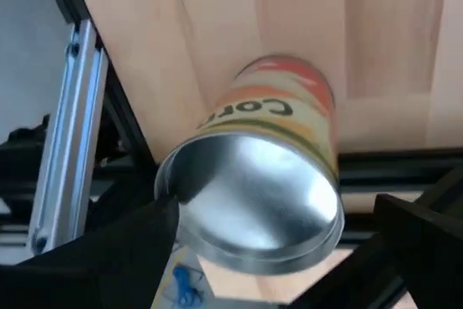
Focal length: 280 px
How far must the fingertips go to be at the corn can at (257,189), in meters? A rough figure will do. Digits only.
0.01
